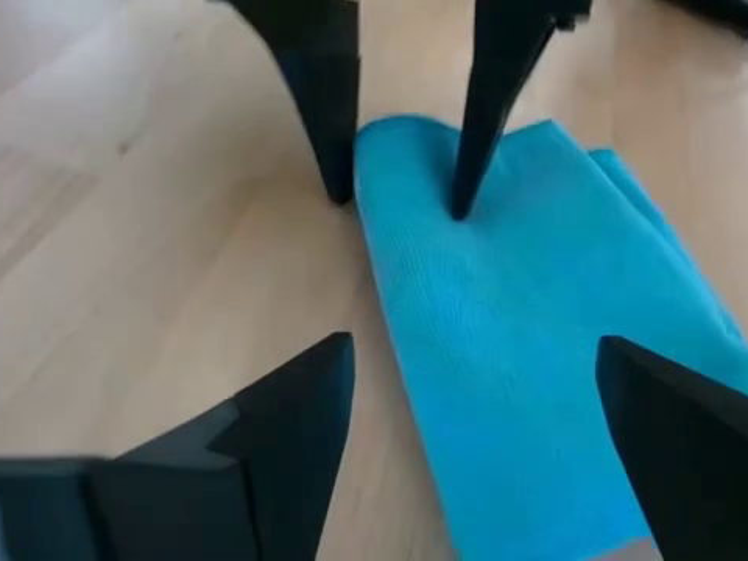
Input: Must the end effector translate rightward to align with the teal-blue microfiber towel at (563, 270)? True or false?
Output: true
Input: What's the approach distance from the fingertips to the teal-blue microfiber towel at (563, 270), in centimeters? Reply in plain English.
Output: The forward offset of the teal-blue microfiber towel at (563, 270) from the gripper's fingertips along the approach axis is 6.9 centimeters.
